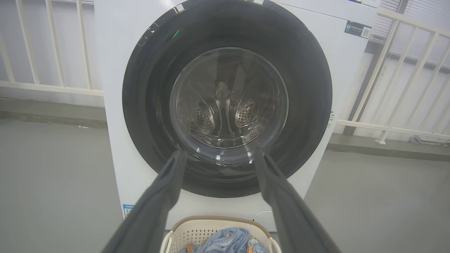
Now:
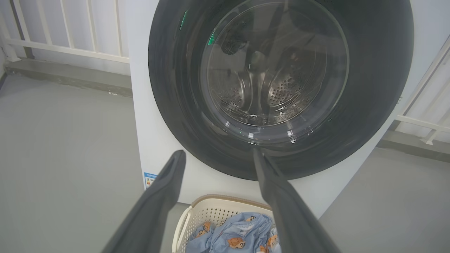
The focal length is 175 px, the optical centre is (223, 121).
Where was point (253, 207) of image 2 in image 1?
[230, 223]
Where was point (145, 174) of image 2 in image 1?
[124, 206]
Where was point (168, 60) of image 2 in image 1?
[140, 98]
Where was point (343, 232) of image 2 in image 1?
hidden
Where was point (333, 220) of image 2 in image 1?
hidden
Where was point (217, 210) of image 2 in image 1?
[197, 231]
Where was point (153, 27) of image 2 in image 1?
[125, 73]
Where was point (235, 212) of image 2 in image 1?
[214, 230]
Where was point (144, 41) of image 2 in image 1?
[117, 83]
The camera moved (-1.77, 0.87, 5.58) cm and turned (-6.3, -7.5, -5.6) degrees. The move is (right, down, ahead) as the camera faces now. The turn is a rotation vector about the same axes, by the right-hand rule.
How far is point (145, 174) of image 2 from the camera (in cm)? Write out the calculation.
Same point in image 1: (124, 206)
Lens distortion: small
Without the rotation = (124, 206) rotated by (6.3, 7.5, 5.6) degrees = (150, 171)
Parallax in x = 150 - 145 = 5 px, too small to triangulate
Estimated depth ~ 50.3 cm
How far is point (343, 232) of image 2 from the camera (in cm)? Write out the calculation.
Same point in image 1: hidden, so can't triangulate
Estimated depth ~ 56.3 cm
